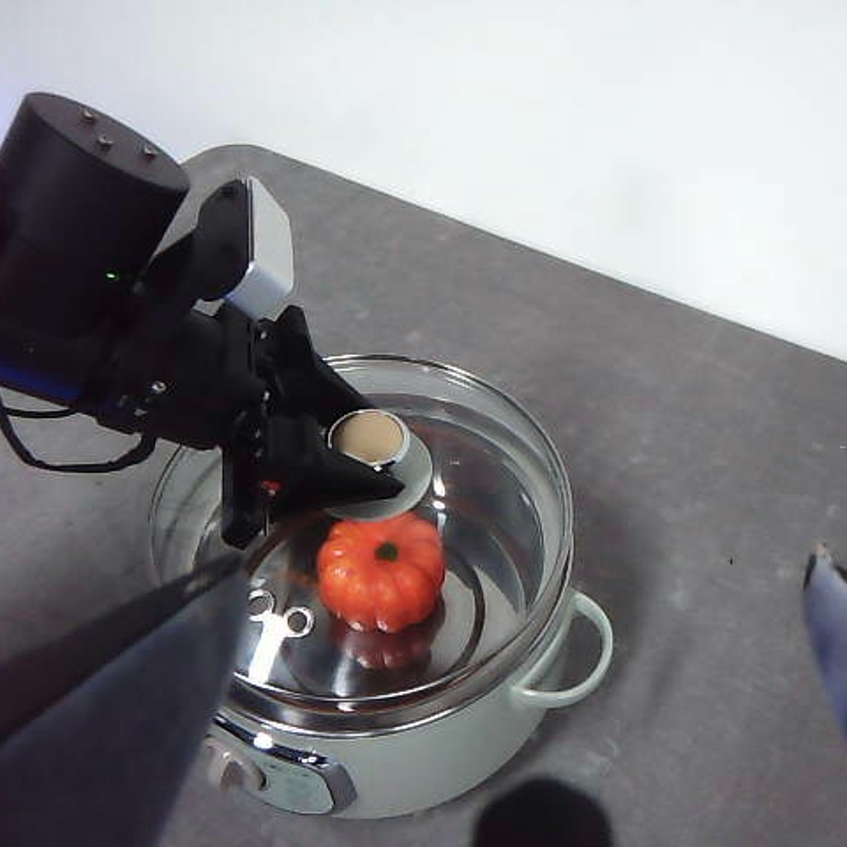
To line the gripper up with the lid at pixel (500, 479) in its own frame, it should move 1.8 cm left and 15.6 cm down.
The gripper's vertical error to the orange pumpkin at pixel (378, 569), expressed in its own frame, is 18.6 cm down.
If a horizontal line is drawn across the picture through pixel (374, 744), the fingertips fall above it.
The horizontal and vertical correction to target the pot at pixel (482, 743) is 2.5 cm left and 25.1 cm down.
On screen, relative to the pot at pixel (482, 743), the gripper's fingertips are higher.
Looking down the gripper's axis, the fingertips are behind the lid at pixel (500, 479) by 36.6 cm.
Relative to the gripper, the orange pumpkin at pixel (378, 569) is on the left.
